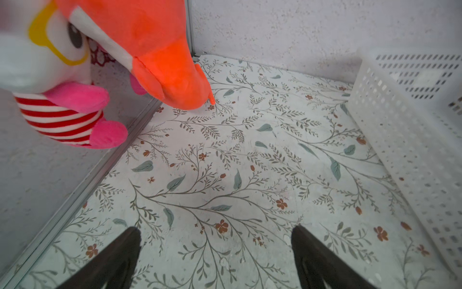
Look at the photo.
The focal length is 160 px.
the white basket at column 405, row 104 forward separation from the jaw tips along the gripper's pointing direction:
14.1 cm
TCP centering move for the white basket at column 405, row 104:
23.6 cm right; 3.6 cm up
